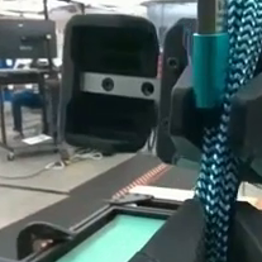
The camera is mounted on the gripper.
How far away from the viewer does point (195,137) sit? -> 10.8 cm
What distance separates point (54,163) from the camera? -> 385.5 cm
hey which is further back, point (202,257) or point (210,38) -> point (210,38)
